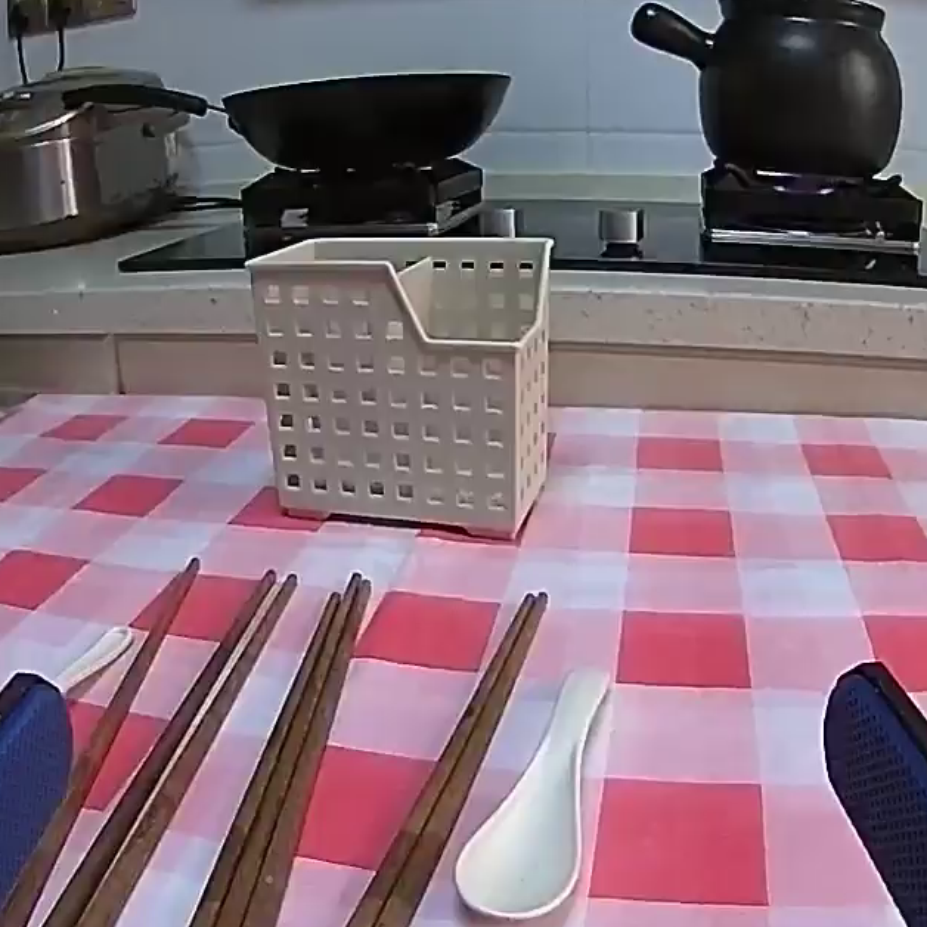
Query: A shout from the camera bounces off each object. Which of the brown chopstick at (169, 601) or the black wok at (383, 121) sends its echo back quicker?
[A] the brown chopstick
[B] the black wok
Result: A
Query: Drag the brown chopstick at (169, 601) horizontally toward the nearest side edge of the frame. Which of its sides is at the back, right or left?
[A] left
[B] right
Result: B
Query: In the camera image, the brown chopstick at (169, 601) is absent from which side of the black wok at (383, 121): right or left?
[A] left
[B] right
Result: B
